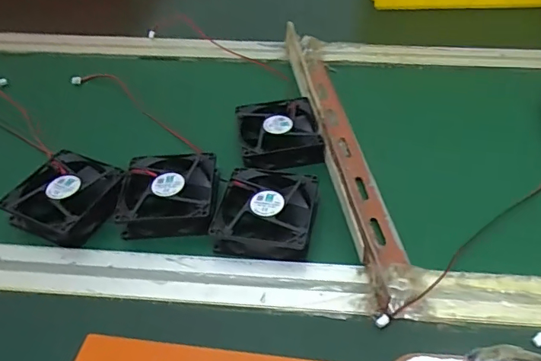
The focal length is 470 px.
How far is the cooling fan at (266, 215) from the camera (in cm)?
41.2
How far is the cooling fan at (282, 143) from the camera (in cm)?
48.4
